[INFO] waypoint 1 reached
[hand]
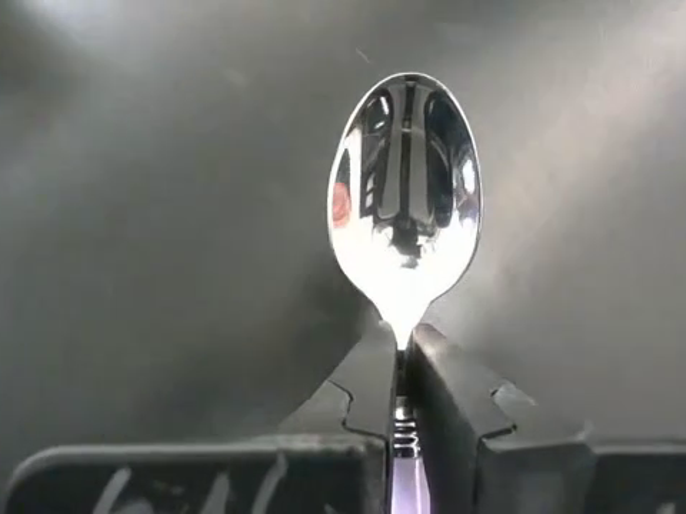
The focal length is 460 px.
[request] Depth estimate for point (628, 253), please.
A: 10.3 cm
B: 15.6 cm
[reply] B
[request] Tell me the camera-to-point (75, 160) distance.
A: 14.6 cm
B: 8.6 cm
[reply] A
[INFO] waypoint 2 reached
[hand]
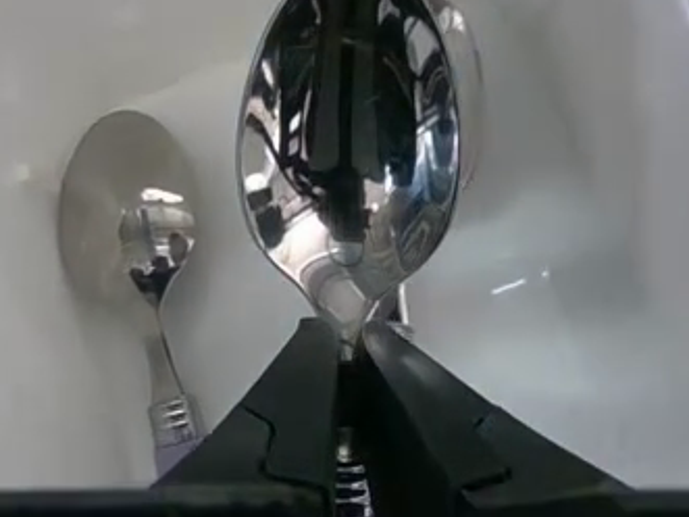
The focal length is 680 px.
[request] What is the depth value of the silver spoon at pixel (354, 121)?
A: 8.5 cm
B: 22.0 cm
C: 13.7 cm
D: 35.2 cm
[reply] A
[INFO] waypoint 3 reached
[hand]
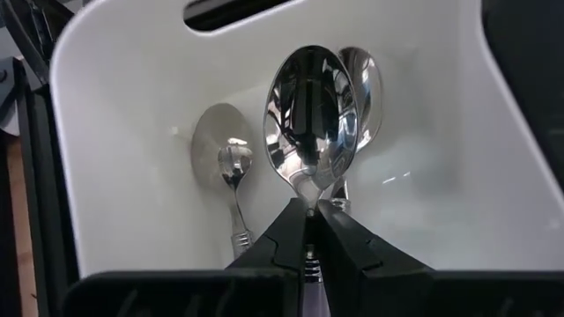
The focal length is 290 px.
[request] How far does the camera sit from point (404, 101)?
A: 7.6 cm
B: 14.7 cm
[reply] B
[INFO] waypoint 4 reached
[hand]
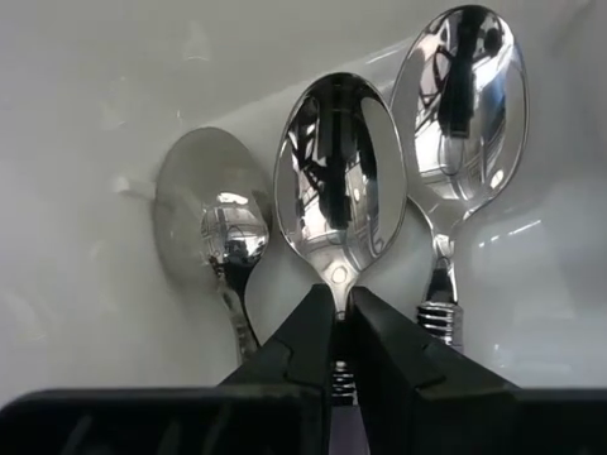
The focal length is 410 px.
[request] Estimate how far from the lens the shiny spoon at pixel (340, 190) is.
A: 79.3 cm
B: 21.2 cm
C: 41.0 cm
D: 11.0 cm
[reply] D
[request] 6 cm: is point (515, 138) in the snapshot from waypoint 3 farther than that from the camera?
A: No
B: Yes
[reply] B
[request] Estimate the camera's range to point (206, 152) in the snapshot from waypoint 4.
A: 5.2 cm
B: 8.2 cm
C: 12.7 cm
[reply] C
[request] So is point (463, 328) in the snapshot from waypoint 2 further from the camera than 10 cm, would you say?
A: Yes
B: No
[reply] A
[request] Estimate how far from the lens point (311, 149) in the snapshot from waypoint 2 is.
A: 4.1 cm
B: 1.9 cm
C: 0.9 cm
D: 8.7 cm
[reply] D
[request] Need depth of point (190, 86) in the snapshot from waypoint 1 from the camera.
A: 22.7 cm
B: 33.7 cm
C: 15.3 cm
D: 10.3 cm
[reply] C
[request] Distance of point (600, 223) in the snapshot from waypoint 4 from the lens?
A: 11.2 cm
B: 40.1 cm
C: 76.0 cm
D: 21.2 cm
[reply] A
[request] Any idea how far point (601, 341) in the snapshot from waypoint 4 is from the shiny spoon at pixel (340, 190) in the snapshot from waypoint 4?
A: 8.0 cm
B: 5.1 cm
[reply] A
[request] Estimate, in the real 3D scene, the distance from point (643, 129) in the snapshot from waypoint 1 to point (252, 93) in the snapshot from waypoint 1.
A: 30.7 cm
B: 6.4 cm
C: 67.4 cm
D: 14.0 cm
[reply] D
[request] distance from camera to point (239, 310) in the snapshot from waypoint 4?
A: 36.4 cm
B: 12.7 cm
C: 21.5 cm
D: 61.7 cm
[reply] B
